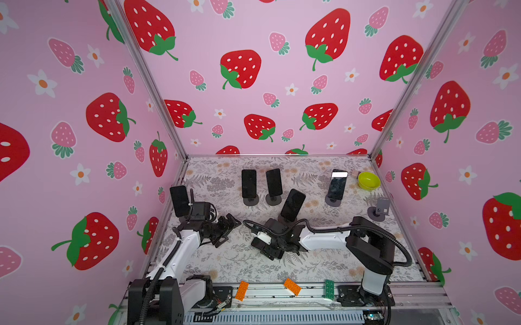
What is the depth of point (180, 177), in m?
1.181
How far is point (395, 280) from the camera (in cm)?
79.6
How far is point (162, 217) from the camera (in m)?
1.019
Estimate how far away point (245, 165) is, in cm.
119.0
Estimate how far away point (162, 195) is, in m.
1.033
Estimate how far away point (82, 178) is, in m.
0.590
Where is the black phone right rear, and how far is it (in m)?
(338, 179), 0.959 m
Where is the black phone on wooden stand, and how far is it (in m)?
(291, 208), 1.016 m
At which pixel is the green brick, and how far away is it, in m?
(329, 285), 0.768 m
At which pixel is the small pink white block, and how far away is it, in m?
(354, 173), 1.120 m
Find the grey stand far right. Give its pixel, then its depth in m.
(382, 208), 0.926 m
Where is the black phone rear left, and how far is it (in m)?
(249, 181), 0.952 m
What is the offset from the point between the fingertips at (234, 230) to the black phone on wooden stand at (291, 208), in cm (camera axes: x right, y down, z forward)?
26.4, -7.1, 16.2
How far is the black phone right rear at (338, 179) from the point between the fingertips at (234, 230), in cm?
54.4
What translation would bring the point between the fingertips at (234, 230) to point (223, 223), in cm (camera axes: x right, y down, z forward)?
-2.5, -5.5, -8.9
